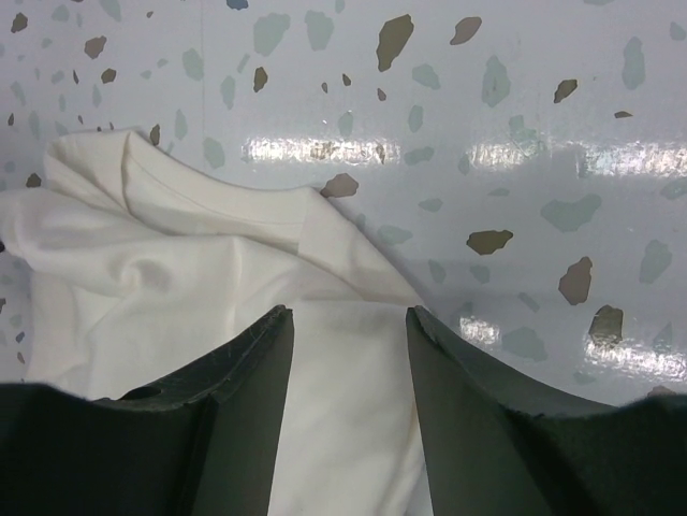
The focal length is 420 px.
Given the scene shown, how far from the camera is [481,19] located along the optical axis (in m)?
0.174

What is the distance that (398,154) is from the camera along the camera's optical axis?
0.651ft

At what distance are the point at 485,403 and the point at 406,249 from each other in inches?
5.58

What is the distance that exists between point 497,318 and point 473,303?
0.012 m

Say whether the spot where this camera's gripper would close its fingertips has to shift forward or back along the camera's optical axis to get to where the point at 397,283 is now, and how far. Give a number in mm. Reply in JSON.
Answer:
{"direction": "forward", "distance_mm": 52}

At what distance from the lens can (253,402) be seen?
94 mm

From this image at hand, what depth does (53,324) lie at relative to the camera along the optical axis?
295 mm

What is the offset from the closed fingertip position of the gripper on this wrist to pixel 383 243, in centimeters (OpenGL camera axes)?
(1.7, 2.8, -6.0)

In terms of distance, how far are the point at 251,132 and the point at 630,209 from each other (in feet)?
0.601

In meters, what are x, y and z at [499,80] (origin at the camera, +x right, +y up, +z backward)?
(0.062, 0.077, -0.176)

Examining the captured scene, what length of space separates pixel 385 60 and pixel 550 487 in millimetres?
187

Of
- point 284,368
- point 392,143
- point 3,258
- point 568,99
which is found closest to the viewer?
point 284,368

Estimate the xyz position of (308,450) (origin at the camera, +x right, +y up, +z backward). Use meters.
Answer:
(-0.021, -0.092, -0.207)

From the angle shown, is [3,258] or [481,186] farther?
[3,258]

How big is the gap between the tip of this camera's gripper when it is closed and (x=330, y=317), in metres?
0.044

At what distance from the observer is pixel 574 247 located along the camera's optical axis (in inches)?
6.90

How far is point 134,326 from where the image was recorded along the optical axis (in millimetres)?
240

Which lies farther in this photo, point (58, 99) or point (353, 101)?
point (58, 99)

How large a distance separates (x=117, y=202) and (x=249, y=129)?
0.116 meters

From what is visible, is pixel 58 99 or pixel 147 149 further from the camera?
pixel 58 99

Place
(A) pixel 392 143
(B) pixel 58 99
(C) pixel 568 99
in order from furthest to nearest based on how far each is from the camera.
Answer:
(B) pixel 58 99
(A) pixel 392 143
(C) pixel 568 99

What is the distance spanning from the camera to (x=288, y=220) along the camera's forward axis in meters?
0.229

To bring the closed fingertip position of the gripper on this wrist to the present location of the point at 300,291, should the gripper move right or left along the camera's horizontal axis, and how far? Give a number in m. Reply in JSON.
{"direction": "left", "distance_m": 0.024}

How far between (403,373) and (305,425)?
5.6 centimetres

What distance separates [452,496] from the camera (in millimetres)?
86

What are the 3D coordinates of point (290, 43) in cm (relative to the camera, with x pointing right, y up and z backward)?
(-3.1, 11.1, -21.0)

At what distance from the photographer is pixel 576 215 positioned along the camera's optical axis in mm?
173
